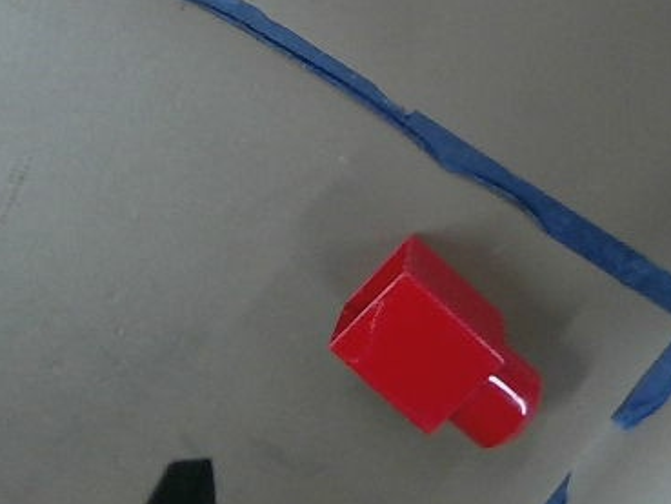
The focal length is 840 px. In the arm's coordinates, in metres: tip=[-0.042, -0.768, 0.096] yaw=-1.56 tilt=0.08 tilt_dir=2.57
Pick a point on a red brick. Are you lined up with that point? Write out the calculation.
Red brick: pixel (435, 342)
Going straight down, the gripper lands at: (463, 360)
Error right in the picture ≈ -0.007 m
Error up in the picture ≈ 0.005 m
Picture right, in the arm's axes = (cos(yaw), sin(yaw)) = (cos(-1.56), sin(-1.56)) = (0.011, -1.000)
Picture up, in the arm's axes = (-sin(yaw), cos(yaw)) = (1.000, 0.011)
Move = error right · picture right + error up · picture up = -0.007 · (0.011, -1.000) + 0.005 · (1.000, 0.011) = (0.005, 0.007) m
Target = tip + move = (-0.042, -0.768) + (0.005, 0.007) = (-0.037, -0.761) m
Distance to move = √(0.005² + 0.007²) = 0.009 m
Lined up (within 0.02 m)? 0.009 < 0.02, so yes
